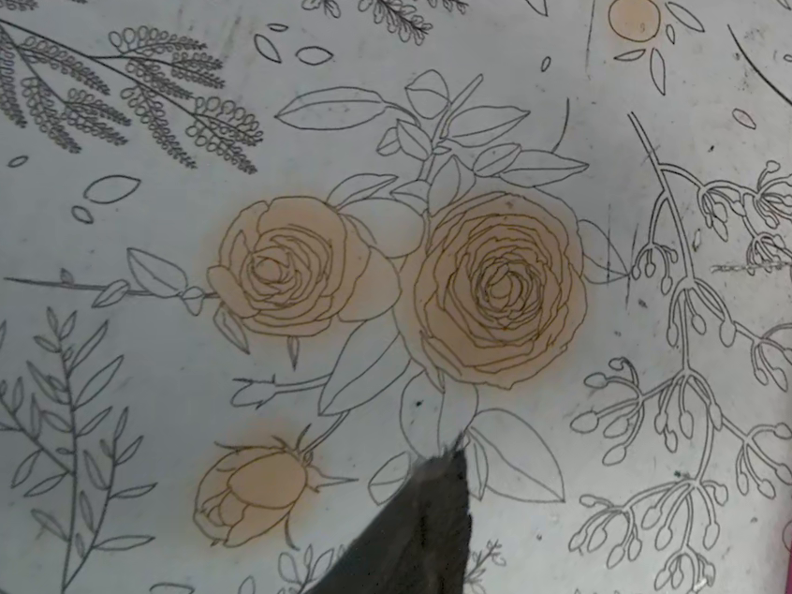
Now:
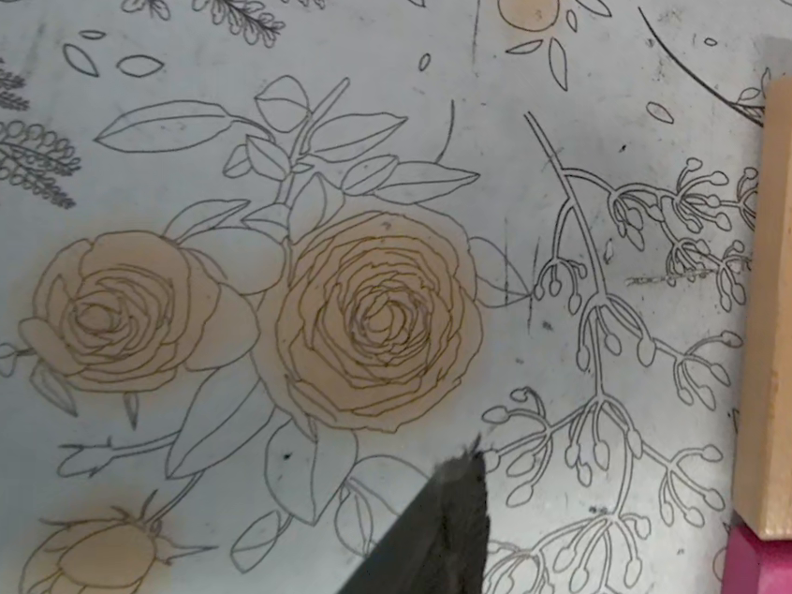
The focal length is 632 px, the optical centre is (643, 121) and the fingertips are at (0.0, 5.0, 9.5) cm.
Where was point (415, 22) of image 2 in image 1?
[539, 29]
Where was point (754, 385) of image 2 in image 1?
out of view
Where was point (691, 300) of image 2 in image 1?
[768, 288]
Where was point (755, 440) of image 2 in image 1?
out of view
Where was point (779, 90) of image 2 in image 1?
out of view
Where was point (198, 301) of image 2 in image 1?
[351, 260]
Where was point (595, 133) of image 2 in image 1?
[688, 134]
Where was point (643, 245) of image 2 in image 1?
[727, 236]
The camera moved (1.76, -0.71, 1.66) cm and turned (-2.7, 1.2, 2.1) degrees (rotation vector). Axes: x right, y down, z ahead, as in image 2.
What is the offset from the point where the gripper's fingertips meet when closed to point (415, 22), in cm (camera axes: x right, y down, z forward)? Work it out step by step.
Match in image 1: (539, 29)
Lens distortion: small
With the camera's turn undone = (539, 29) rotated by (2.7, -1.2, -2.1) degrees = (521, 2)
Disparity in x = 521 - 415 = 106 px
Pixels from centre = 521 - 643 = -122 px
Depth = (focal length × move right - pixels from centre × move ahead) / disparity = (632 × 1.76 - (-122) × 1.66) / 106 = (1112.32 - (-202.52)) / 106 = 1314.84 / 106 = 12.4 cm
Right of the camera = (x - centre x) × depth / focal length = (415 - 643) × 12.4 / 632 = -4.5 cm
Down from the camera = (y - centre y) × depth / focal length = (22 - 121) × 12.4 / 632 = -1.9 cm
From the fingertips = (right, down, depth) - fingertips = (-4.5, -1.9, 12.4) - (0.0, 5.0, 9.5) = (-4.5, -6.9, 2.9) cm
If I closed now, would that point be between the fingertips? no
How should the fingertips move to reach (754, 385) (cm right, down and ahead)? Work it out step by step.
Match in image 1: out of view, so can't triangulate
Depth ≈ 13.3 cm
Right of the camera ≈ 2.3 cm
Down from the camera ≈ 5.2 cm
From the fingertips = (right, down, depth) - fingertips = (2.3, 5.2, 13.3) - (0.0, 5.0, 9.5) = (2.3, 0.2, 3.8) cm
If I closed now, would that point be between the fingertips? no
